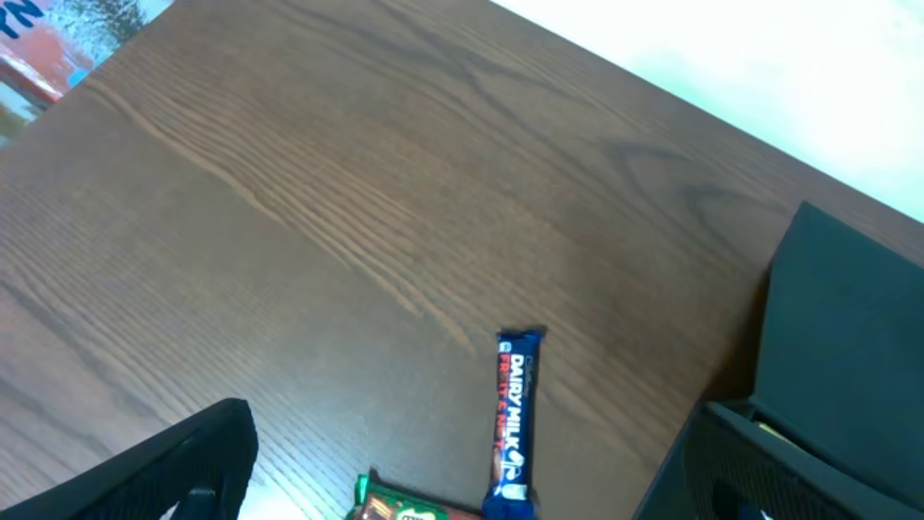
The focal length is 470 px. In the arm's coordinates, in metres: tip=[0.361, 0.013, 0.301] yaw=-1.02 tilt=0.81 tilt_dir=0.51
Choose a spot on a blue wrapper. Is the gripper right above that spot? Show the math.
Blue wrapper: pixel (508, 500)
Where the gripper would land: (447, 431)
Error right in the picture ≈ 0.047 m
Error up in the picture ≈ -0.049 m
Picture right, in the arm's axes = (cos(yaw), sin(yaw)) = (cos(-1.02), sin(-1.02)) = (0.523, -0.852)
Picture up, in the arm's axes = (-sin(yaw), cos(yaw)) = (0.852, 0.523)
Move = error right · picture right + error up · picture up = 0.047 · (0.523, -0.852) + (-0.049) · (0.852, 0.523) = (-0.017, -0.066) m
Goal = tip + move = (0.361, 0.013) + (-0.017, -0.066) = (0.344, -0.053) m
Distance to move = √((-0.017)² + (-0.066)²) = 0.068 m
Lined up (within 0.02 m)? 0.068 ≥ 0.02, so no
